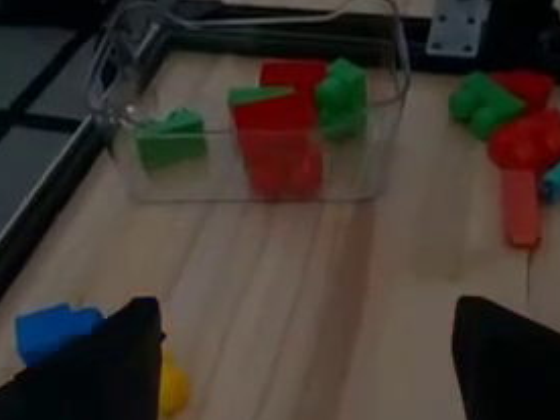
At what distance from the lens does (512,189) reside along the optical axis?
537mm

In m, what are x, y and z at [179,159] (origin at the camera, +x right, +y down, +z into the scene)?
(-0.084, -0.042, 0.547)

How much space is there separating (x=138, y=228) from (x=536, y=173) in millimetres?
337

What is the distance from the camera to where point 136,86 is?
2.196ft

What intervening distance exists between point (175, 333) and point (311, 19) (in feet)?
1.35

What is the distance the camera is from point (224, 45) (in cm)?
72.8

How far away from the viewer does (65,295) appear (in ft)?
1.66

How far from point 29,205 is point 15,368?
0.505ft

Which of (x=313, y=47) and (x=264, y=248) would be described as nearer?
(x=264, y=248)

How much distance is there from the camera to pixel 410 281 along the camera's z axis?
1.625ft

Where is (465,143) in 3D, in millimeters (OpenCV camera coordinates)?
(167, -60, 600)

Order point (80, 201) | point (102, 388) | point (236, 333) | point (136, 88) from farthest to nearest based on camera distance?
1. point (136, 88)
2. point (80, 201)
3. point (236, 333)
4. point (102, 388)

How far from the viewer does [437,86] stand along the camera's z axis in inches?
26.08

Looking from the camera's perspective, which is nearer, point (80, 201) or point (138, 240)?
point (138, 240)

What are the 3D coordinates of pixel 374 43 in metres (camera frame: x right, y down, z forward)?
(0.098, -0.174, 0.693)

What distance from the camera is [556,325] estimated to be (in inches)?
18.13

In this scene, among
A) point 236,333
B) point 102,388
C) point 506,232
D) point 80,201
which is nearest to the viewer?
point 102,388

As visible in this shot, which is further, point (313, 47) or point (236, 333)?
point (313, 47)

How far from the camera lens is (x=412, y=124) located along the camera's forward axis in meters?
0.62

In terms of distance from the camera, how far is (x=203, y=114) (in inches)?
25.85

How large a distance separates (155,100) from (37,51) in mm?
1934

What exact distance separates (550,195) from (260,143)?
23.7cm

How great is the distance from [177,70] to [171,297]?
311 millimetres
